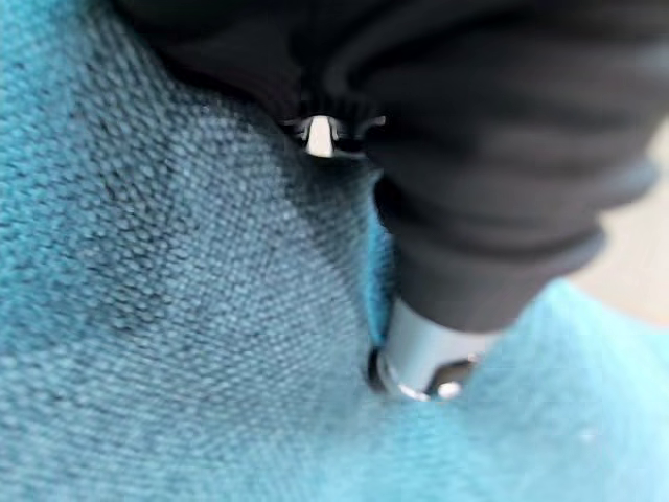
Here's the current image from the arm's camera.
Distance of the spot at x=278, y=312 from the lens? That's 75 mm.
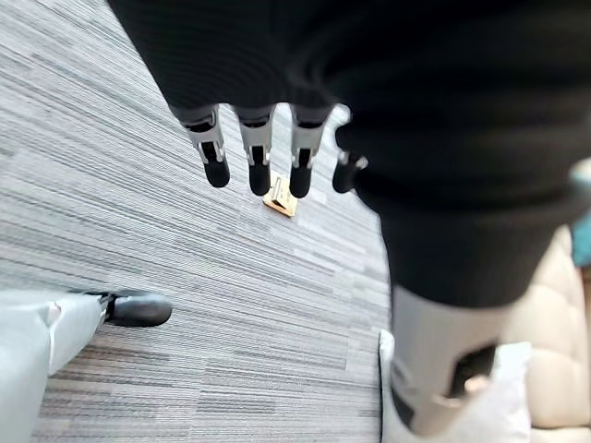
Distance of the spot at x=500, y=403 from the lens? That's 786 mm.
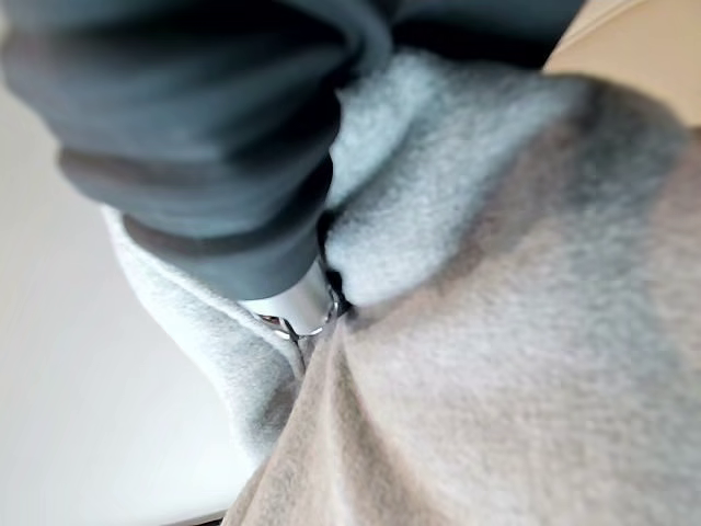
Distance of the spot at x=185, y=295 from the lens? That's 89 mm.
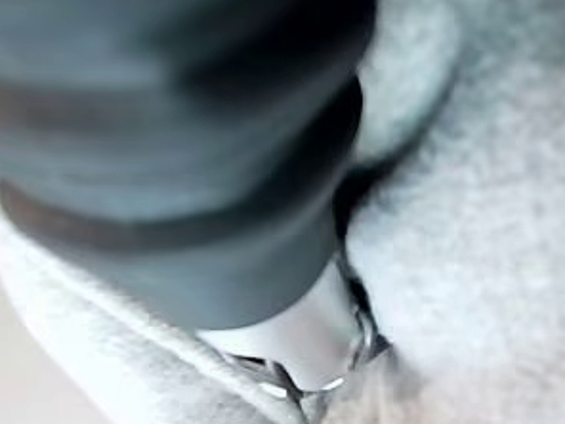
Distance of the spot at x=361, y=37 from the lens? That's 63 mm.
